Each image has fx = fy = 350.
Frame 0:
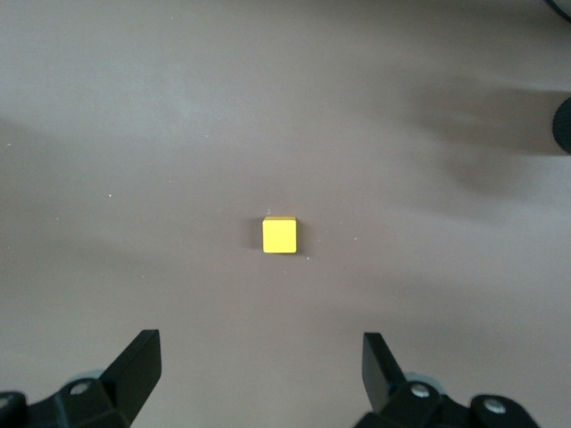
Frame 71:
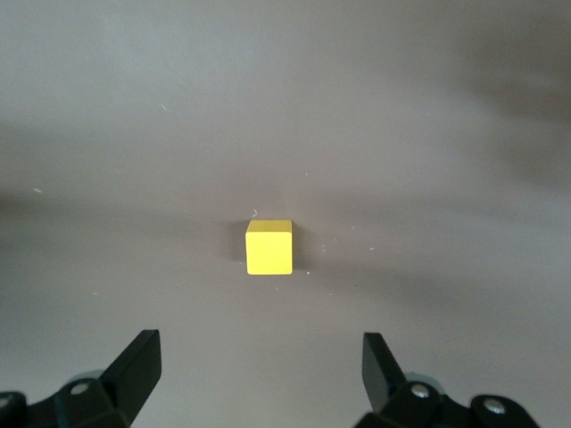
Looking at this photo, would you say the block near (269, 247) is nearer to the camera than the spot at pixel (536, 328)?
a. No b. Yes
b
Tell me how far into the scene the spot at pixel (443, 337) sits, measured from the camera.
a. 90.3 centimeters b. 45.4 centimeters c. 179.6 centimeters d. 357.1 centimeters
b
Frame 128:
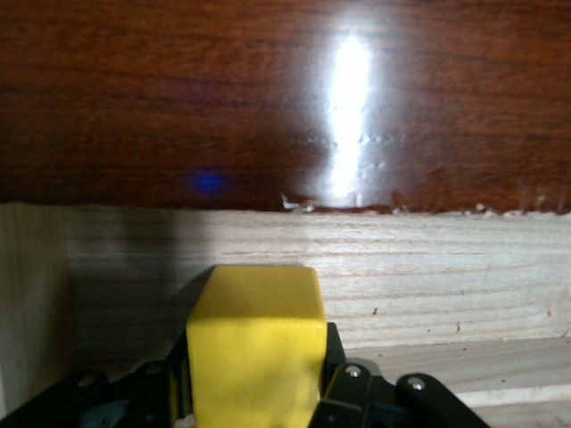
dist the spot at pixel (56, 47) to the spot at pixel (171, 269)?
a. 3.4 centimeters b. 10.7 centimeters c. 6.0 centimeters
b
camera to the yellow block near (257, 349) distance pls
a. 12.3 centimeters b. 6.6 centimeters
a
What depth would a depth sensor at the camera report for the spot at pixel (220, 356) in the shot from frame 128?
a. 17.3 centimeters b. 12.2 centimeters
b
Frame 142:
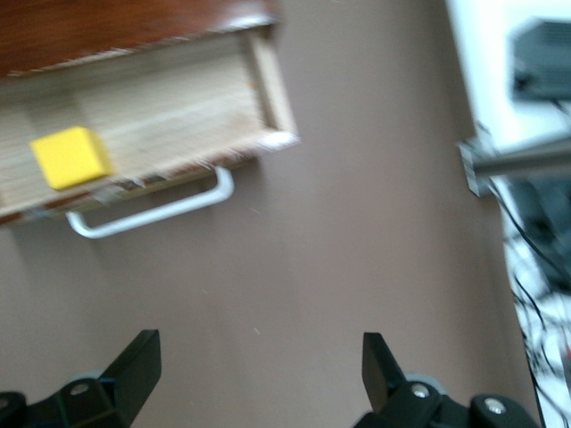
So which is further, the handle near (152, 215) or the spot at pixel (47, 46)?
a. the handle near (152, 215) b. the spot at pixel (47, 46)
a
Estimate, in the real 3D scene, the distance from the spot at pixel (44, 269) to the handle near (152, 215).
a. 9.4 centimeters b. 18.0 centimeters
b
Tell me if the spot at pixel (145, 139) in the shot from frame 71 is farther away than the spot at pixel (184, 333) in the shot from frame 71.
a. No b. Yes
a
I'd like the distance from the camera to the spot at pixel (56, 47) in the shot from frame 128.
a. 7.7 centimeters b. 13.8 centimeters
a
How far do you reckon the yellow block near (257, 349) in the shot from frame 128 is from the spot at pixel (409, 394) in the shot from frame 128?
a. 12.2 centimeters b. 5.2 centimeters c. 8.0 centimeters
b
